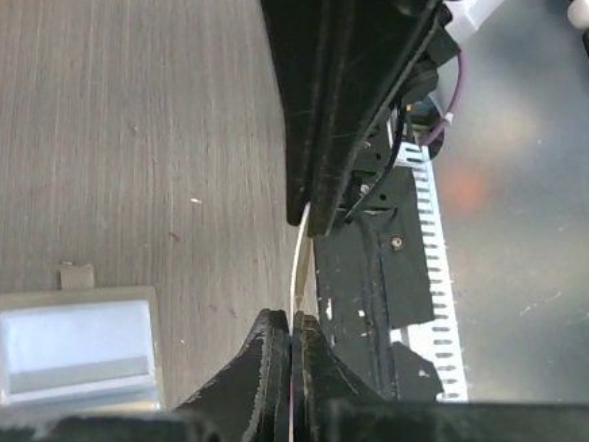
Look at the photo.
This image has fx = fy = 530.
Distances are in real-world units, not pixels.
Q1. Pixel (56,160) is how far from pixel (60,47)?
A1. 100 mm.

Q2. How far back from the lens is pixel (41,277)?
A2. 364 mm.

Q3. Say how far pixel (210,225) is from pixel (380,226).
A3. 151 mm.

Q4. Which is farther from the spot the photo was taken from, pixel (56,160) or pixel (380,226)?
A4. Pixel (380,226).

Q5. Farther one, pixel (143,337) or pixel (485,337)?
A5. Pixel (485,337).

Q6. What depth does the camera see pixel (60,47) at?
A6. 433 mm.

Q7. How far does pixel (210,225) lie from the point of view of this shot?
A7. 419 mm.

